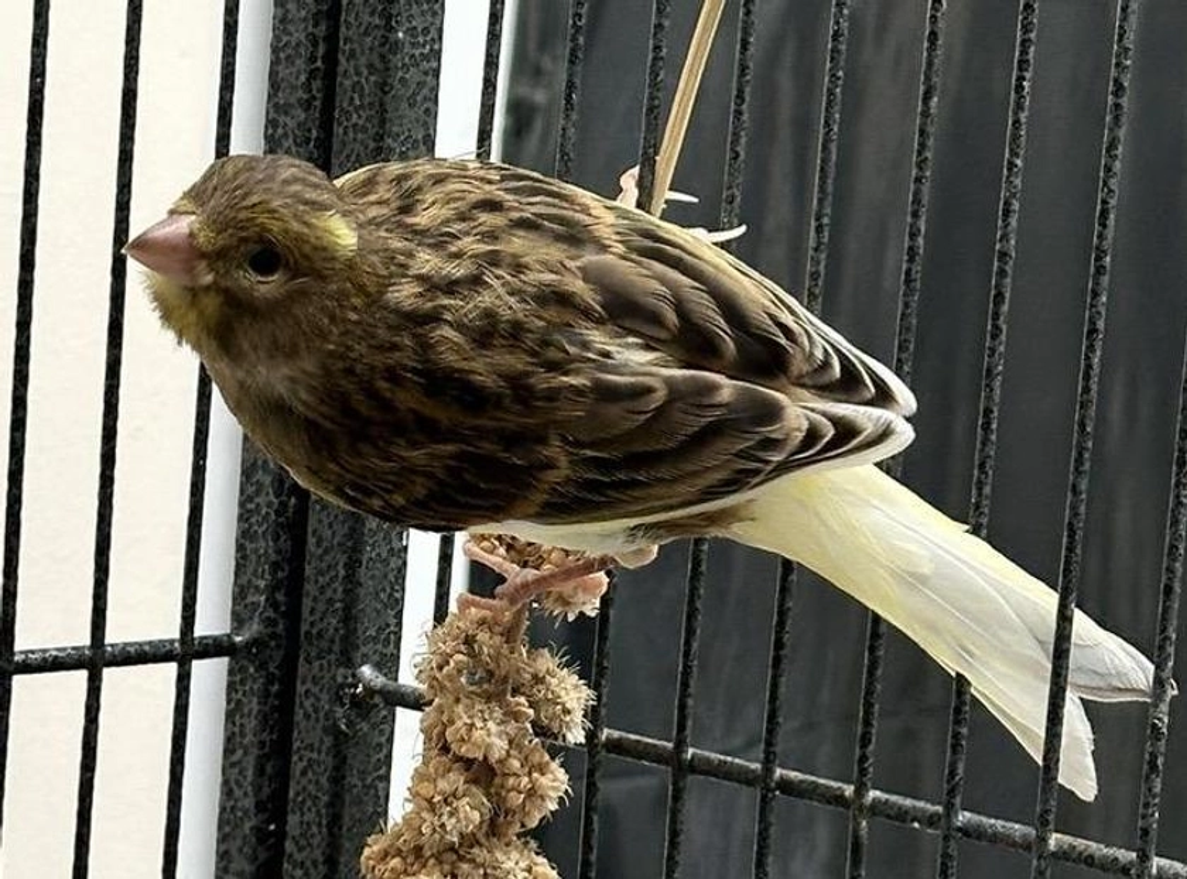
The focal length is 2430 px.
Prompt: open gripper how much for the bird located at <591, 396>? Tell me briefly.
Response: Best guess: 4.0 centimeters.

Prompt: How long is the bird located at <591, 396>, as best you can tell? Tell me briefly.
Response: Probably 12.8 centimeters.

